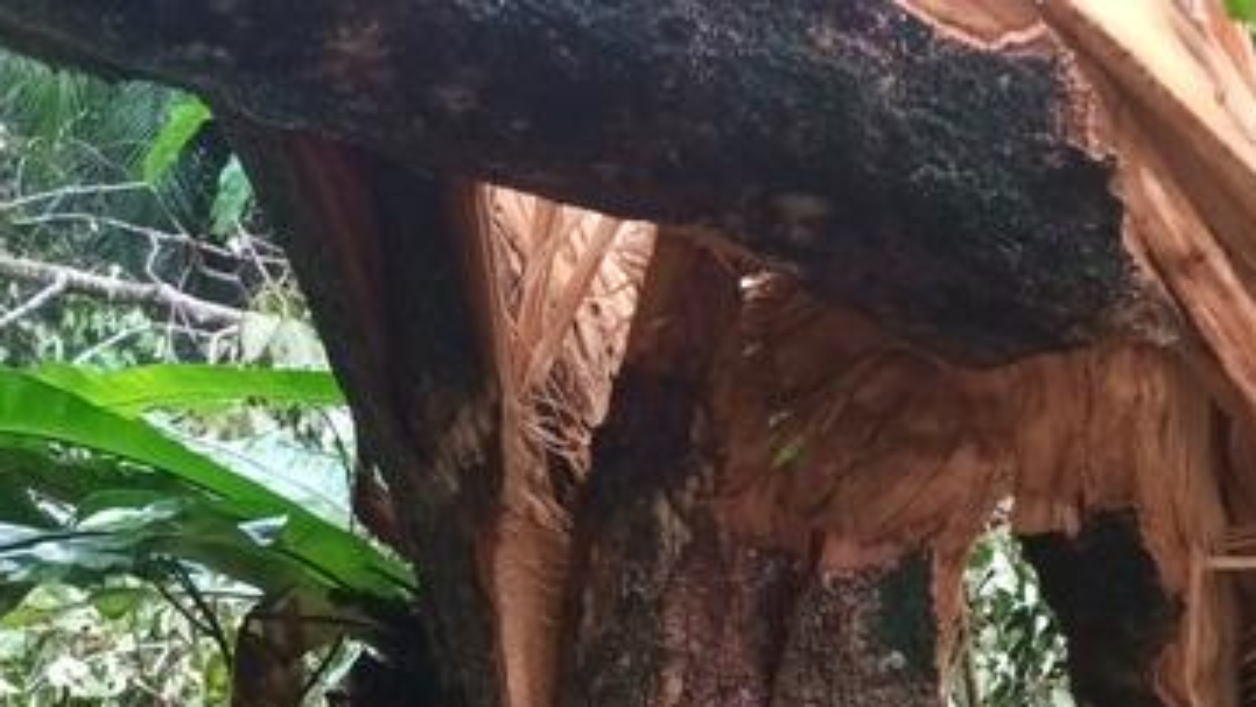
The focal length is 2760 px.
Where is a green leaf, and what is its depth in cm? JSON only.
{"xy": [194, 386], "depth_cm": 393.8}
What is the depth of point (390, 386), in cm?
323.5
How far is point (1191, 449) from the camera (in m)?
3.34
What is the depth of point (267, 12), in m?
2.61
